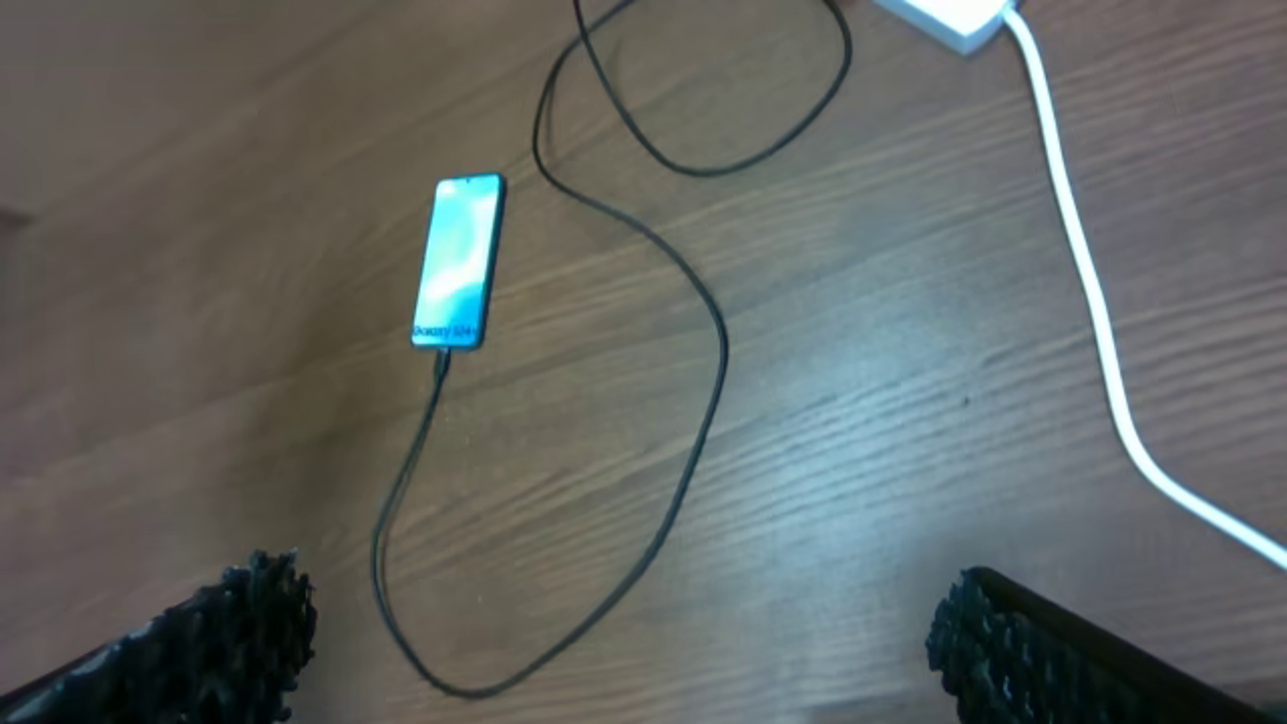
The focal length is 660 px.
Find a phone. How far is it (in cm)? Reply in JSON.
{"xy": [449, 324], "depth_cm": 56.3}
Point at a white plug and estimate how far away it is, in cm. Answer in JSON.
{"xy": [968, 33], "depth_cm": 41.8}
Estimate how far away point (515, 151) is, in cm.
58.3
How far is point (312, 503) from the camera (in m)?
0.595
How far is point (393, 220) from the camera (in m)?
0.628
